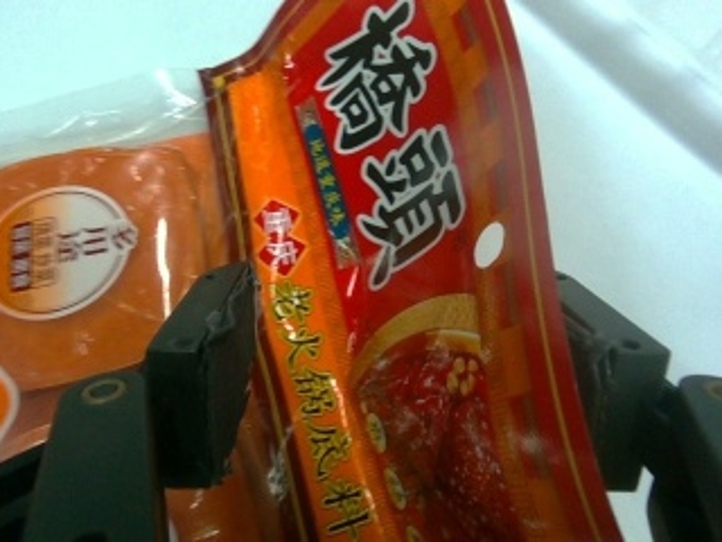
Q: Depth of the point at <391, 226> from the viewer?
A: approx. 10.5 cm
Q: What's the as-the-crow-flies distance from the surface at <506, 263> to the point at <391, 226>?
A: approx. 3.2 cm
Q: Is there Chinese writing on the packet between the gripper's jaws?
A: Yes, there is.
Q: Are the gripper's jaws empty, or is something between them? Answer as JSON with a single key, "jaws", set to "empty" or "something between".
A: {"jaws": "something between"}
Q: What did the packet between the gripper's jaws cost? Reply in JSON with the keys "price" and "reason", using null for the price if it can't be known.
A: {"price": null, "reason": "No price can be seen in the photo, so I can't tell."}
